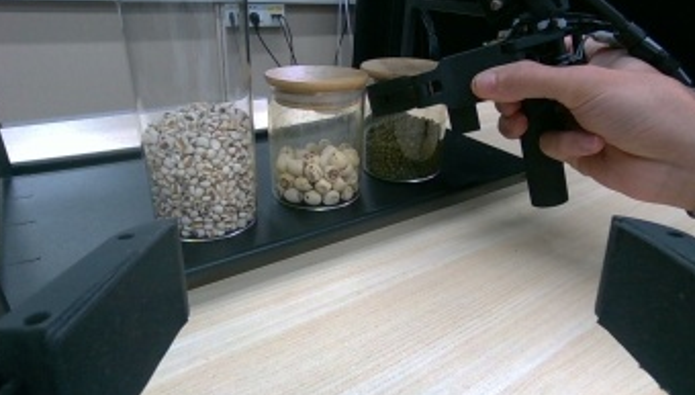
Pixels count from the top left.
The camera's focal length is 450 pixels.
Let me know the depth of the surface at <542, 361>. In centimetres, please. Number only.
20.3

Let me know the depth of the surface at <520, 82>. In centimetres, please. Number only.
25.5

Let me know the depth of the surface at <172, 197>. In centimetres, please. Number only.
25.2

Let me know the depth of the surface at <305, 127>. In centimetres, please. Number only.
29.4

